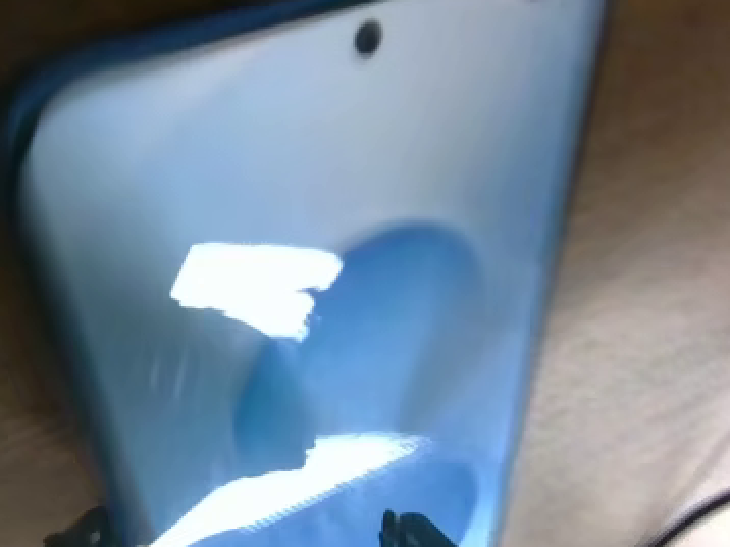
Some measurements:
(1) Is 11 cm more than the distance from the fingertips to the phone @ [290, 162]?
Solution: Yes.
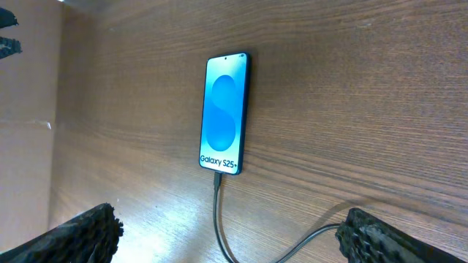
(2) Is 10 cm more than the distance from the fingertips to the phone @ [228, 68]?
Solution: No.
